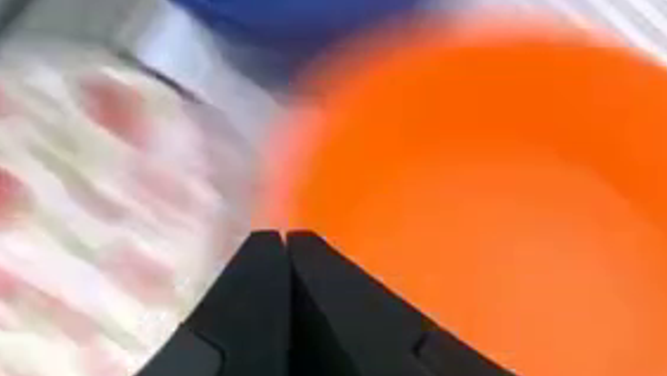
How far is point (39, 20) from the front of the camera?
188.3 cm

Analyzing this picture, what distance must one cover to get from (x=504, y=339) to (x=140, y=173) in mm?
115

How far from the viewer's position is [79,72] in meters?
0.205

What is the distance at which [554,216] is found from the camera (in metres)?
0.250

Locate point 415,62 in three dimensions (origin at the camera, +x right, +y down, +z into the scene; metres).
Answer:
(0.023, -0.037, 0.226)

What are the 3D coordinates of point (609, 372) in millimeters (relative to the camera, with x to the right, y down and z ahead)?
(74, 50, 227)

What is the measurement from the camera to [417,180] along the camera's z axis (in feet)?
0.811

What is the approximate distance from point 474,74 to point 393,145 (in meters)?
0.031

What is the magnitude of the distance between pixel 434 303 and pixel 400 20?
0.307 feet

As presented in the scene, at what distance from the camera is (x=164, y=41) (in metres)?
0.317

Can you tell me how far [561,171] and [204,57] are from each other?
0.472 feet

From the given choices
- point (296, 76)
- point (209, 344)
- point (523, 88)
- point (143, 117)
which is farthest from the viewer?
point (296, 76)

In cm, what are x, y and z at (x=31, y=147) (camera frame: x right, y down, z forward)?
(-8.6, -1.1, 20.8)

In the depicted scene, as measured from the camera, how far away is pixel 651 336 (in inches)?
9.14

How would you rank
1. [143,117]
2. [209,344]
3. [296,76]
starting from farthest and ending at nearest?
1. [296,76]
2. [143,117]
3. [209,344]

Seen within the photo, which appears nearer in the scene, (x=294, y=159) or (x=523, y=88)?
(x=294, y=159)

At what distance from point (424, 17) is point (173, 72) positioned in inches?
4.13

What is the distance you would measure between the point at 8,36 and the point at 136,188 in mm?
1871

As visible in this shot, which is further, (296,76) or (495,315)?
(296,76)

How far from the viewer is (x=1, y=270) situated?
0.671 feet

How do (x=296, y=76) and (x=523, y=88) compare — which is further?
(x=296, y=76)

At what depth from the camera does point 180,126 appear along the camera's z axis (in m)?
0.199

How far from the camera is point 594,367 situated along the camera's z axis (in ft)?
0.749
